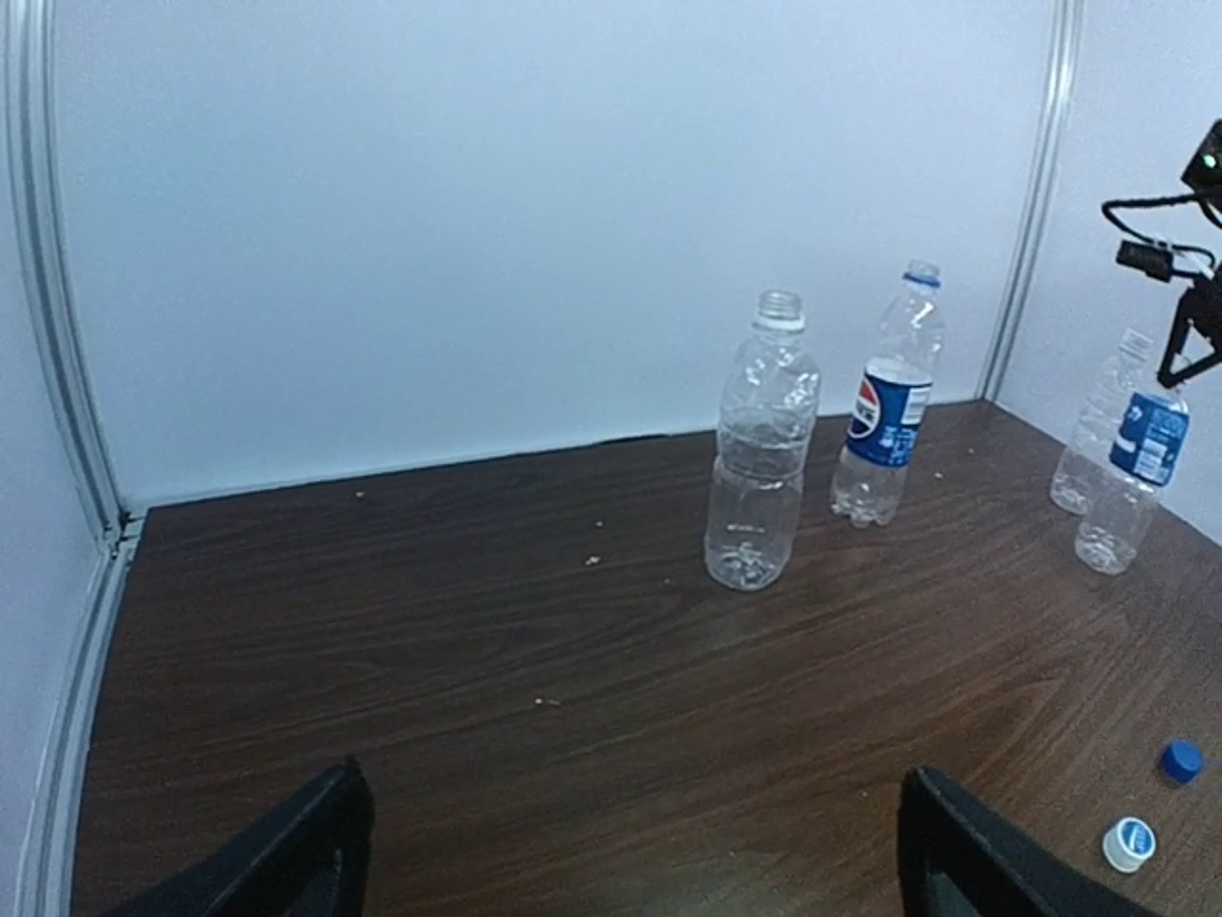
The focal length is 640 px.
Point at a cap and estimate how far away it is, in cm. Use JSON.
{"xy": [1131, 839], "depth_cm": 24.7}
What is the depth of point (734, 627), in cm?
42.0
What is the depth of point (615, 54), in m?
0.483
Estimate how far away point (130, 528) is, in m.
0.460
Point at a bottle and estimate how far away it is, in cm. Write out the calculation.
Pixel: (770, 396)
Endpoints: (718, 433), (806, 447)
Size in the image = sqrt((806 - 718)^2 + (447 - 433)^2) = 89 px
Actual size ≈ 5.8 cm
Depth = focal length * actual size / size in the image = 640 * 5.8 / 89 = 41.7 cm
